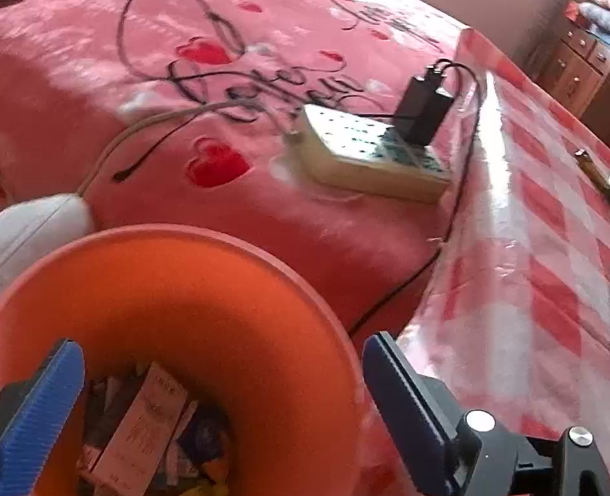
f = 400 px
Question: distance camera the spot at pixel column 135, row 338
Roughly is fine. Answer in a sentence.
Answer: It's about 279 millimeters away.

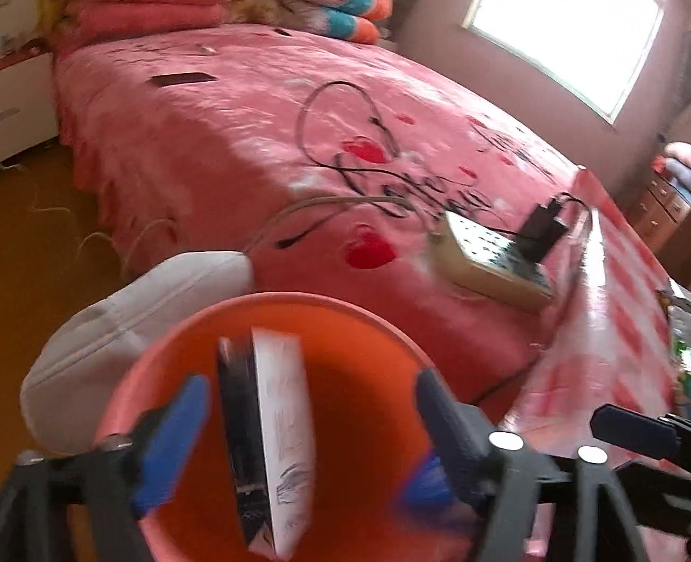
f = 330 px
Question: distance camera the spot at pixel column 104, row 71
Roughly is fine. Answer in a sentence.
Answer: It's about 524 millimeters away.

